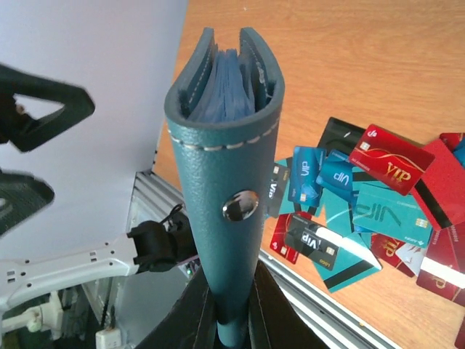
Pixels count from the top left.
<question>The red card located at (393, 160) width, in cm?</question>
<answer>approx. 5.4 cm</answer>
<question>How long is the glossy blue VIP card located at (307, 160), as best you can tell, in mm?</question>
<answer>approx. 84 mm</answer>
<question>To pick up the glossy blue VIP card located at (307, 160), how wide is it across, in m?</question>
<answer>approx. 0.041 m</answer>
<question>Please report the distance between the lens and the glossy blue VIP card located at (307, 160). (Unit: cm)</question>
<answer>approx. 42.5 cm</answer>
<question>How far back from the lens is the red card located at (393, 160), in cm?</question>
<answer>approx. 33.7 cm</answer>
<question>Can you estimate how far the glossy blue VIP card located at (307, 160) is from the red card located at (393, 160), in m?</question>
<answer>approx. 0.118 m</answer>
